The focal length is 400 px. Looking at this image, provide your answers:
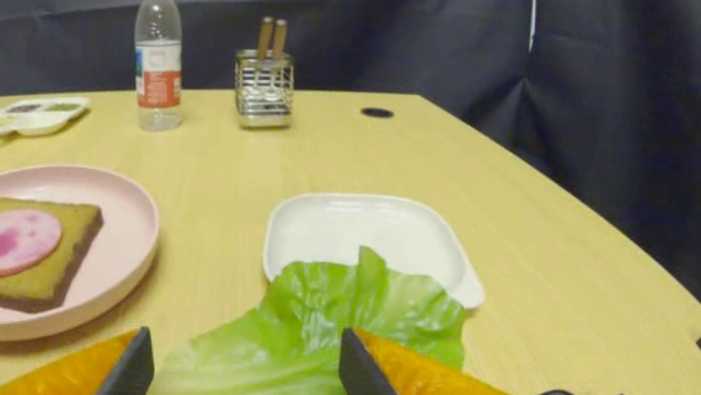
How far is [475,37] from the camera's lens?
2.819ft

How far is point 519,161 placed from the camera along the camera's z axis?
48.7cm

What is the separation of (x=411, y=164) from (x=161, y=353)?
13.57 inches

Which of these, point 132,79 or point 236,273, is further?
point 132,79

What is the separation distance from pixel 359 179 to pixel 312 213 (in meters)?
0.101

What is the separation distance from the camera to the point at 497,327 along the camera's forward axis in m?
0.221

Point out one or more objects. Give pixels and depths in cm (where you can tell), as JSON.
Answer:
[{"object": "metal utensil holder", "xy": [263, 83], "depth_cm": 48.3}, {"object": "small white dish", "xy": [36, 113], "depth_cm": 43.3}, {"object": "round pink ham slice", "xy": [9, 241], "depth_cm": 18.7}, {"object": "green lettuce leaf", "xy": [277, 364], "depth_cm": 16.7}, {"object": "water bottle", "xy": [156, 58]}, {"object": "pink plate", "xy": [112, 261], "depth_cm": 22.1}]

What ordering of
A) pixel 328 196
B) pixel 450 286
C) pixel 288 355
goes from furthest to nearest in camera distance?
pixel 328 196 > pixel 450 286 > pixel 288 355

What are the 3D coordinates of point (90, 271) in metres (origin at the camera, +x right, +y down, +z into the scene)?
(-0.160, 0.059, 0.208)

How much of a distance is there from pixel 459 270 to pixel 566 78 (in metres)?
0.763

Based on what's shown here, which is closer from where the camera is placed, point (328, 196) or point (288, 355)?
point (288, 355)

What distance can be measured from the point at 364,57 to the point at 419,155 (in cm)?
49.6

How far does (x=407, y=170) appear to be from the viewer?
1.410 ft

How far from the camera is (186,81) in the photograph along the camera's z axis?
763 millimetres

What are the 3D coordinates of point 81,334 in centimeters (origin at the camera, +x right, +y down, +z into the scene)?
(-14.1, 9.2, 16.9)

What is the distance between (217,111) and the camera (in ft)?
1.858

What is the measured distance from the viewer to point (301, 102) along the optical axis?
0.642 m

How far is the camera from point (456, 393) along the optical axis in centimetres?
10.0
